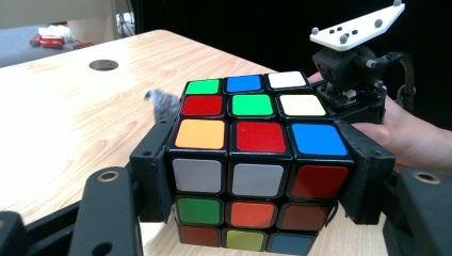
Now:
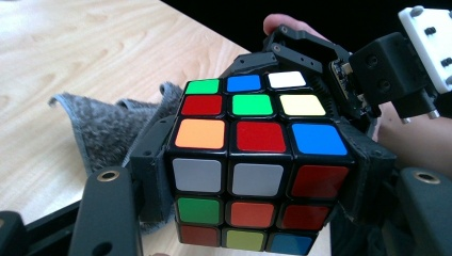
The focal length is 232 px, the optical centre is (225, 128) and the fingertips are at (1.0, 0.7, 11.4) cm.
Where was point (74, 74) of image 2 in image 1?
[150, 119]
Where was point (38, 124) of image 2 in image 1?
[124, 160]
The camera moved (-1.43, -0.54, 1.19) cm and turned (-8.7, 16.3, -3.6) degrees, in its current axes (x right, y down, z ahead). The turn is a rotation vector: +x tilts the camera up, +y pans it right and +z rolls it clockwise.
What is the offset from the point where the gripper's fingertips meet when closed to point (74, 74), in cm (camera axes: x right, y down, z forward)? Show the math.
Match in image 1: (150, 119)
Lens distortion: small
With the camera's turn undone = (150, 119) rotated by (8.7, -16.3, 3.6) degrees = (67, 71)
Shift in x = 67 - 74 = -7 px, too small to triangulate
Estimated depth ≈ 26.3 cm
Right of the camera ≈ -17.4 cm
Down from the camera ≈ -6.2 cm
Offset = (right, down, depth) - fingertips = (-17.4, -6.2, 26.3) - (1.0, 0.7, 11.4) = (-18.4, -6.9, 14.9) cm
Between the fingers? no
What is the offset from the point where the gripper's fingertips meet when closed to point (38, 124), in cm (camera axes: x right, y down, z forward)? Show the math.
Match in image 1: (124, 160)
Lens distortion: small
With the camera's turn undone = (124, 160) rotated by (8.7, -16.3, 3.6) degrees = (32, 117)
Shift in y = 117 - 124 = -7 px, too small to triangulate
Estimated depth ≈ 20.6 cm
Right of the camera ≈ -16.8 cm
Down from the camera ≈ -0.3 cm
Offset = (right, down, depth) - fingertips = (-16.8, -0.3, 20.6) - (1.0, 0.7, 11.4) = (-17.8, -1.0, 9.2) cm
Between the fingers? no
